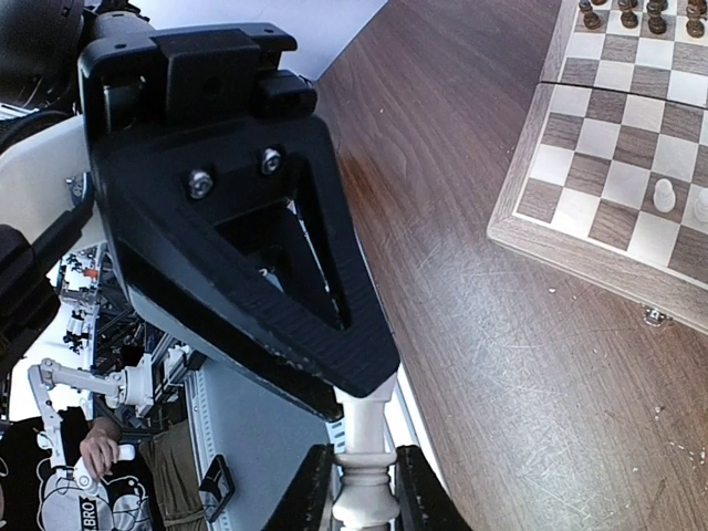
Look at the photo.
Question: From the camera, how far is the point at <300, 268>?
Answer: 11.9 centimeters

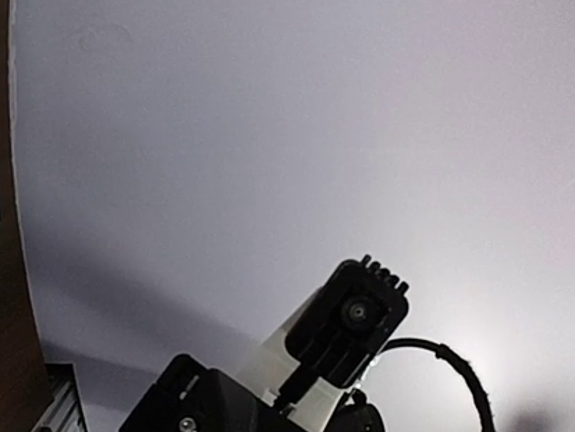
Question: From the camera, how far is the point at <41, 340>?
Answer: 62.2 centimeters

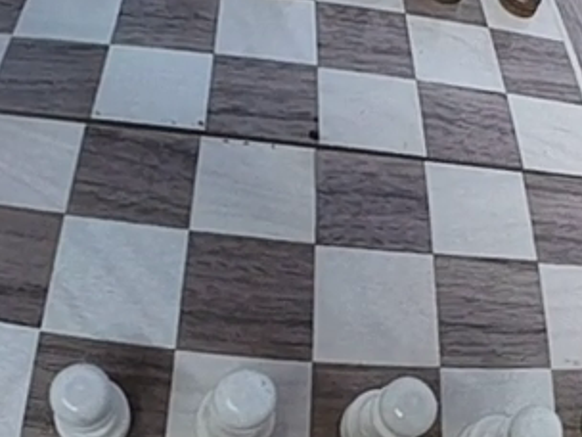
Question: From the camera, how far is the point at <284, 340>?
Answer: 14.6 centimeters

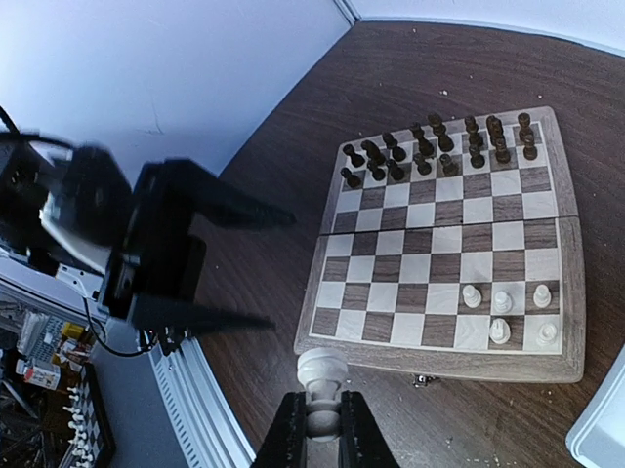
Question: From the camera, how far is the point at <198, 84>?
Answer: 60.9 centimeters

